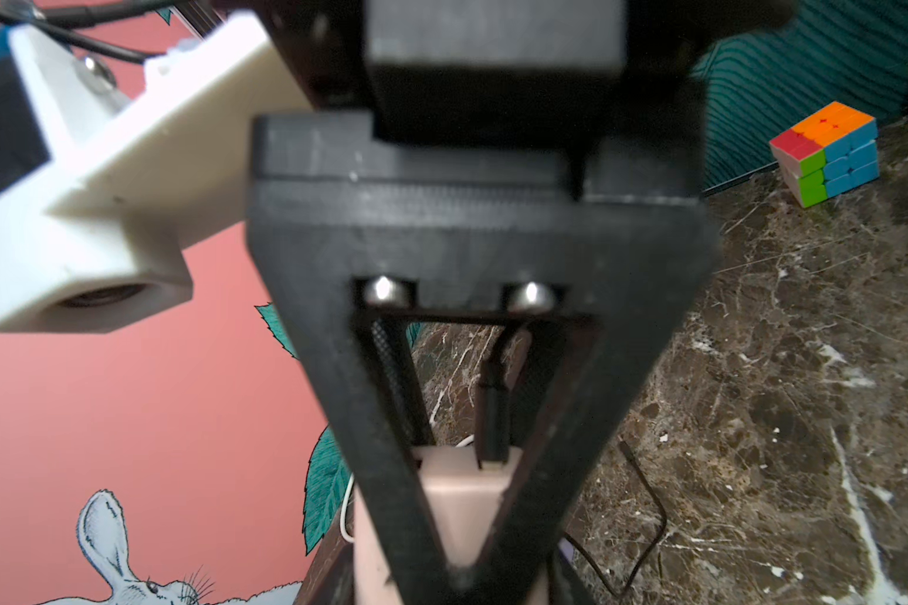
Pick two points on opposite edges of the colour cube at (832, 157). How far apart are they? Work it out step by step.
Actual size: about 7.6 cm
Edge pixels: (814, 113), (846, 190)
Size in pixels = sqrt((846 - 814)^2 + (190 - 113)^2) = 83 px
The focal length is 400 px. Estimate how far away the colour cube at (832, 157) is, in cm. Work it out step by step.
Distance from the camera = focal length * actual size / size in pixels = 400 * 7.6 / 83 = 36.6 cm
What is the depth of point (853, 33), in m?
0.410
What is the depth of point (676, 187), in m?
0.052
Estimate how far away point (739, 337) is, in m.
0.363
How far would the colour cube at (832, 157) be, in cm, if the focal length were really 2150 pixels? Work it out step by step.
Distance from the camera = focal length * actual size / size in pixels = 2150 * 7.6 / 83 = 196.9 cm
